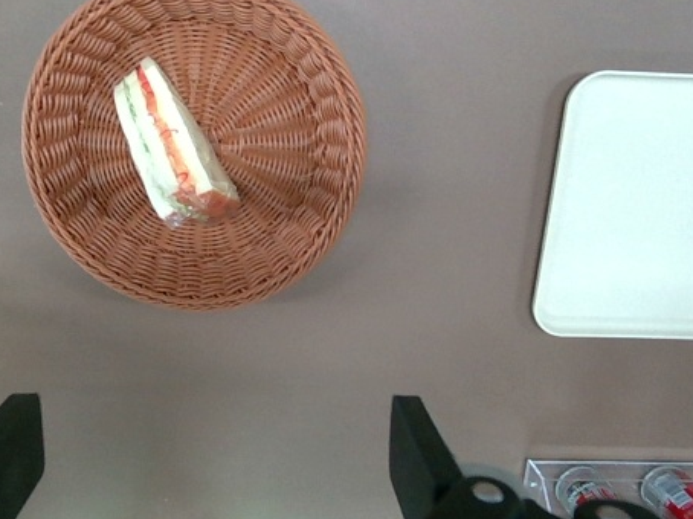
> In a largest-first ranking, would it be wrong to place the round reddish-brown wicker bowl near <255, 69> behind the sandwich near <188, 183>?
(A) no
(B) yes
B
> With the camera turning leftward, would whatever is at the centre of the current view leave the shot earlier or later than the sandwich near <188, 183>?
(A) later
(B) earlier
B
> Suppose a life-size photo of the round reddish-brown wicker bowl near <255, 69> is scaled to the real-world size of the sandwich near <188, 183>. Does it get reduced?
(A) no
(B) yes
B
